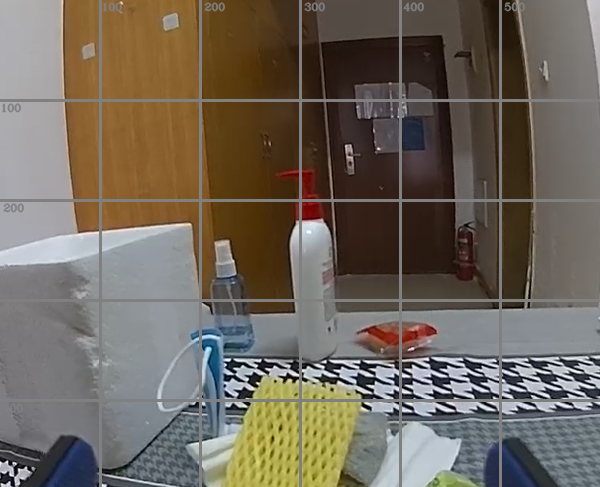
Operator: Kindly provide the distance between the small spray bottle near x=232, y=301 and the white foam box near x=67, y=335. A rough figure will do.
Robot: 262 millimeters
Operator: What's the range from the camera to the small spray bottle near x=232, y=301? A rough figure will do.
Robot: 532 millimeters
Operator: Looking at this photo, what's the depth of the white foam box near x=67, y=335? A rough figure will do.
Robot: 282 millimeters
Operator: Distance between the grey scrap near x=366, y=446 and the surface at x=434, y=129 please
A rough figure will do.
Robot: 3781 millimeters
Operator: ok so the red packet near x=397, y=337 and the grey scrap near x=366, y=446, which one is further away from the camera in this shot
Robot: The red packet
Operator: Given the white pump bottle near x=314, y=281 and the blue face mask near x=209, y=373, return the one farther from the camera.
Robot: The white pump bottle
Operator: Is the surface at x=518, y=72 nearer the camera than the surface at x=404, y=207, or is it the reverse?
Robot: The surface at x=518, y=72
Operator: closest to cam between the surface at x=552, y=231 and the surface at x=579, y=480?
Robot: The surface at x=579, y=480
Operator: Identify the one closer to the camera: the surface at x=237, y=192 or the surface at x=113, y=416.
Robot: The surface at x=113, y=416
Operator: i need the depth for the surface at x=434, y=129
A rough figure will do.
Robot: 3735 millimeters
